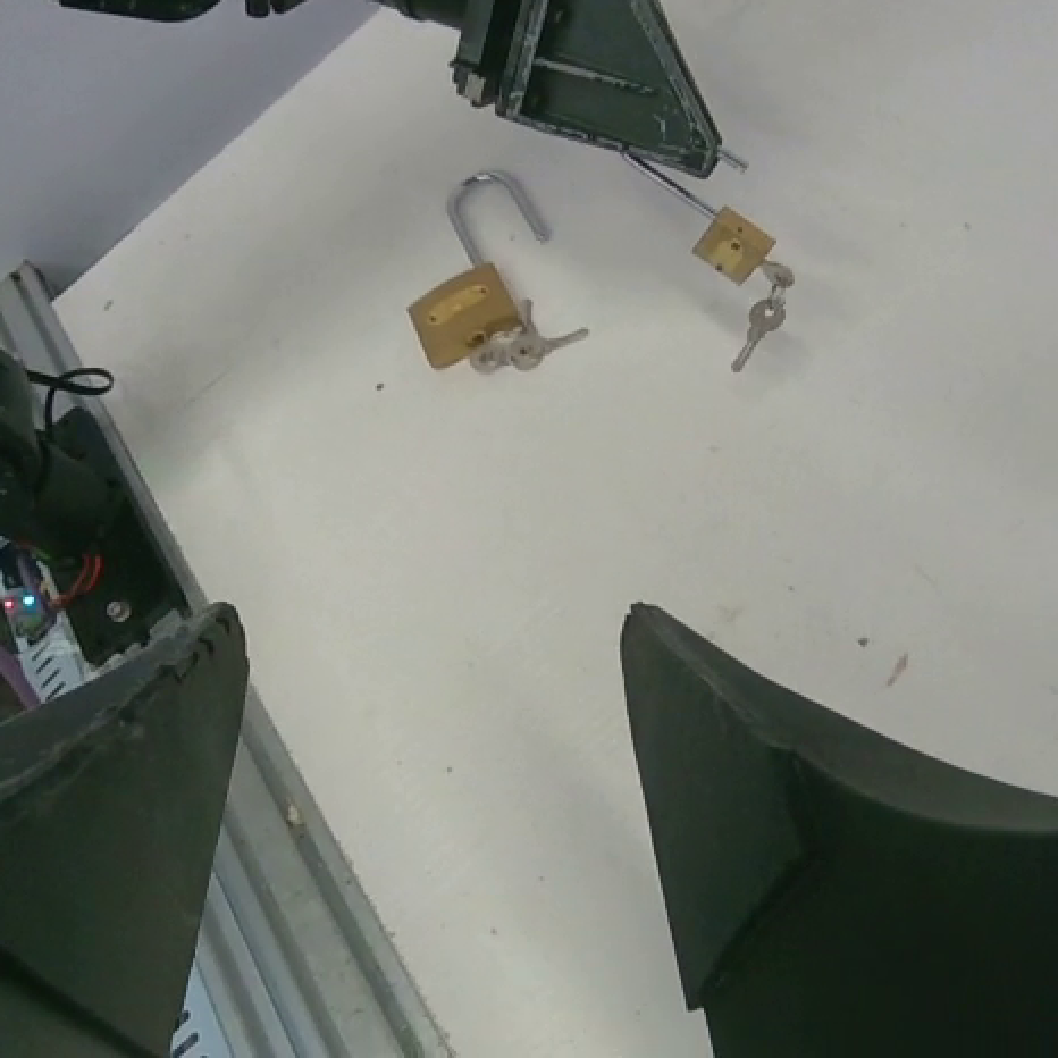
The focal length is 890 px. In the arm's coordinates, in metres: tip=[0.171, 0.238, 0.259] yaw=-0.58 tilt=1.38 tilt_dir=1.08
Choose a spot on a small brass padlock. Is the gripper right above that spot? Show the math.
Small brass padlock: pixel (473, 307)
Where the gripper would land: (693, 828)
Error right in the picture ~ -0.081 m
Error up in the picture ~ 0.279 m
Picture right, in the arm's axes = (cos(yaw), sin(yaw)) = (cos(-0.58), sin(-0.58)) = (0.836, -0.548)
Picture up, in the arm's axes = (-sin(yaw), cos(yaw)) = (0.548, 0.836)
Move = error right * picture right + error up * picture up = -0.081 * (0.836, -0.548) + 0.279 * (0.548, 0.836) = (0.085, 0.278) m
New position = tip + move = (0.171, 0.238) + (0.085, 0.278) = (0.256, 0.516) m
Length of the move = sqrt(0.085**2 + 0.278**2) = 0.291 m
Lined up (within 0.02 m)? 0.291 >= 0.02, so no
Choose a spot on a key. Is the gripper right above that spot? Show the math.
Key: pixel (766, 314)
Where the gripper would land: (693, 828)
Error right in the picture ~ 0.066 m
Error up in the picture ~ 0.228 m
Picture right, in the arm's axes = (cos(yaw), sin(yaw)) = (cos(-0.58), sin(-0.58)) = (0.836, -0.548)
Picture up, in the arm's axes = (-sin(yaw), cos(yaw)) = (0.548, 0.836)
Move = error right * picture right + error up * picture up = 0.066 * (0.836, -0.548) + 0.228 * (0.548, 0.836) = (0.180, 0.154) m
New position = tip + move = (0.171, 0.238) + (0.180, 0.154) = (0.351, 0.392) m
Length of the move = sqrt(0.180**2 + 0.154**2) = 0.237 m
Lined up (within 0.02 m)? 0.237 >= 0.02, so no
